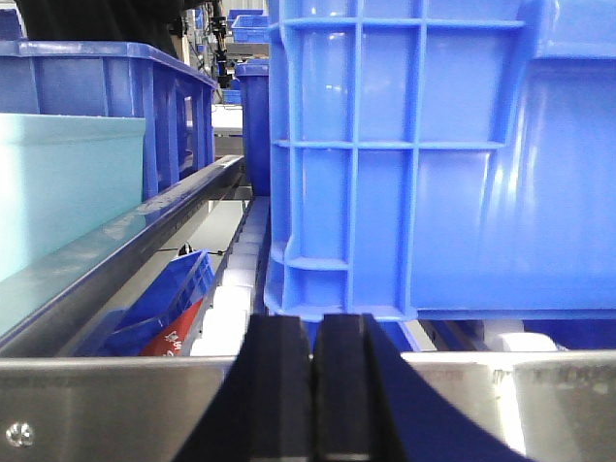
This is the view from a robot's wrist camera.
(1) The spot at x=569, y=141 from the spot at x=541, y=33, distance? (in cm) No need to be exact. Spell it out.
Solution: Six centimetres
(2) How far off is the spot at x=569, y=141 from whoever took this picture? (in cm) No need to be exact. Spell it out.
Solution: Twenty-four centimetres
(3) Say the depth of the spot at x=384, y=197. (in cm) No need to be exact. Spell it out.
Solution: Twenty-four centimetres
(4) What is the distance between the camera and the spot at x=30, y=232? (in cm) No need to be exact. Spell it out.
Solution: Twenty-nine centimetres
